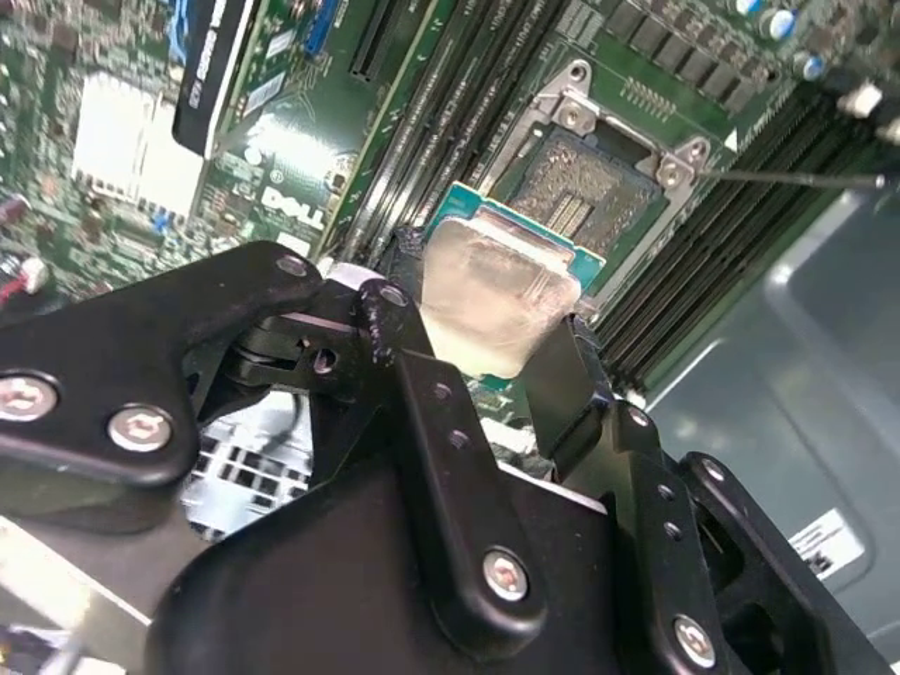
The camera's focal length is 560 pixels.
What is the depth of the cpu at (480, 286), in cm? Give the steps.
True span ≈ 4.0 cm
Edge pixels: (422, 255), (553, 326)
Span in pixels = √((553 - 422)² + (326 - 255)²) = 149 px
Depth = focal length · true span / span in pixels = 560 · 4.0 / 149 = 15.0 cm
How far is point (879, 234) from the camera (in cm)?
20.6
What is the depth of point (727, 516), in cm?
10.2
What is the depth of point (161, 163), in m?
0.209
